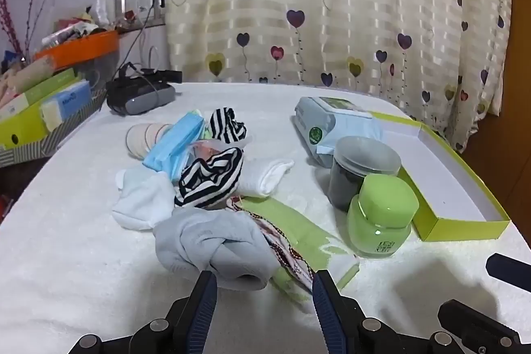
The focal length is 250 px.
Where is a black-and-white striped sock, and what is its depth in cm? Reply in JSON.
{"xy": [208, 182], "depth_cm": 18.9}
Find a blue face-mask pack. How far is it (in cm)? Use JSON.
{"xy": [170, 155], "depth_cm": 24.3}
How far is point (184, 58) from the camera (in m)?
0.58
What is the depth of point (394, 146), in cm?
36.4
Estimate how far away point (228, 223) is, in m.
0.15
